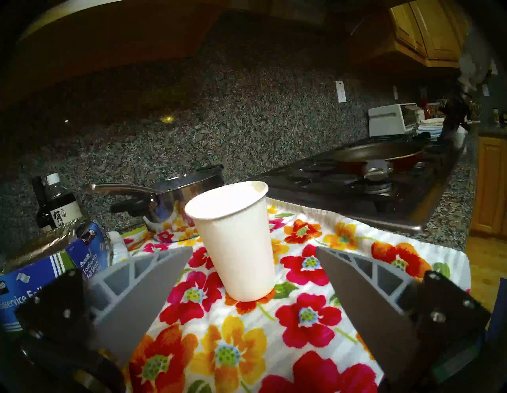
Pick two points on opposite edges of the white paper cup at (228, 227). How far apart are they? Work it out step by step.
Actual size: about 12.2 cm
Opposite edges: (225, 185), (234, 299)
Size in pixels = sqrt((234 - 225)^2 + (299 - 185)^2) = 114 px
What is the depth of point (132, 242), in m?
0.406
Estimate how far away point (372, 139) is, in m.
0.959
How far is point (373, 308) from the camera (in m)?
0.065
